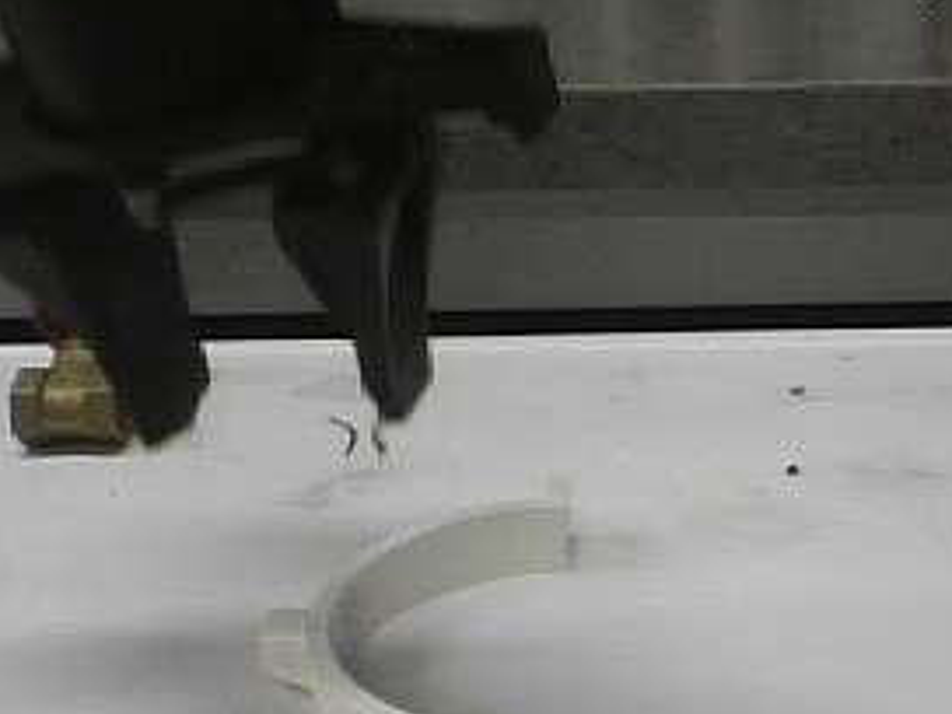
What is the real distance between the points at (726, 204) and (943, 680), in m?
0.268
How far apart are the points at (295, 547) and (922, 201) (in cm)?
27.7
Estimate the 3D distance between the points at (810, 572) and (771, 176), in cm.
19.5
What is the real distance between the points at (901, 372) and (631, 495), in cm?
13.4
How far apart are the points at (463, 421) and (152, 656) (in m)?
0.163
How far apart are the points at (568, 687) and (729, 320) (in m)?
0.263
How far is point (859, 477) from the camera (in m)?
0.546
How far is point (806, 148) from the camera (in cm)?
62.5
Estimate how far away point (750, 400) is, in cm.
60.5
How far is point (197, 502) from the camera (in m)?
0.535
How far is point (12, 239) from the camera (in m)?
0.384
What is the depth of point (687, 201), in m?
0.644
